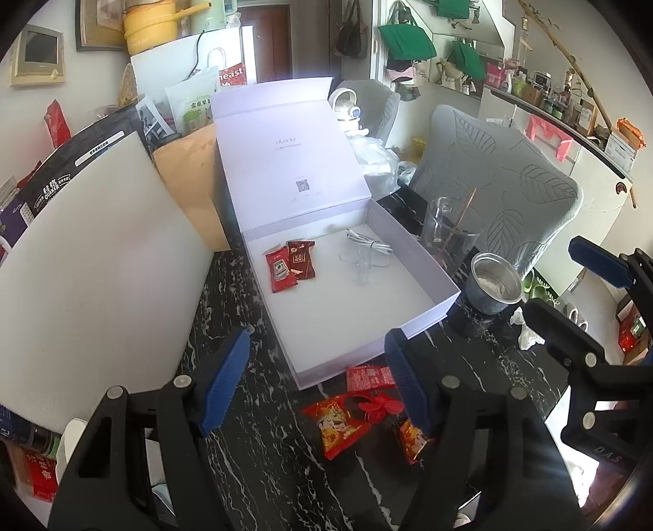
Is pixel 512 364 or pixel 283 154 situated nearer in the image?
pixel 512 364

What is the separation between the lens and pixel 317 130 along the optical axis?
1.332 ft

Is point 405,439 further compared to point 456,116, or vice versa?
point 456,116

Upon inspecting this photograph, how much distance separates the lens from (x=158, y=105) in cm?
50.5

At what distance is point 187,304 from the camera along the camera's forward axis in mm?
312

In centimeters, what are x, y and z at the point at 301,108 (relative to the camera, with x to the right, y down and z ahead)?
(-3.1, -28.8, 40.6)

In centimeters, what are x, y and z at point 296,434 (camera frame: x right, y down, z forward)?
(-2.4, 18.6, 22.5)

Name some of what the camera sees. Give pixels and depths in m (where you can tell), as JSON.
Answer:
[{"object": "red sachet", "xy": [280, 270], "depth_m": 0.366}, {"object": "crumpled tissue", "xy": [529, 335]}, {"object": "brown sachet", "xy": [303, 261], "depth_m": 0.374}, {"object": "coiled white cable", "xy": [368, 243]}, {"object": "white foam board", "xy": [89, 261]}, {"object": "grey chair", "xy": [510, 192], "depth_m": 0.429}]

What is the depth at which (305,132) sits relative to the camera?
0.40 metres

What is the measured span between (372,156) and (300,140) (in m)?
0.14

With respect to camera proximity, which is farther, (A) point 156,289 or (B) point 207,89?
(B) point 207,89

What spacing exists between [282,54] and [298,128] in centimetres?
386.2

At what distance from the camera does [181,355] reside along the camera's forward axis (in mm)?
281

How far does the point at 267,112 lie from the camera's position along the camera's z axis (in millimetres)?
389

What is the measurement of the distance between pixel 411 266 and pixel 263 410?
286 millimetres

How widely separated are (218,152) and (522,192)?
623mm

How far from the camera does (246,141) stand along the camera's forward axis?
372 mm

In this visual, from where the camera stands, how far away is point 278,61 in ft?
9.55
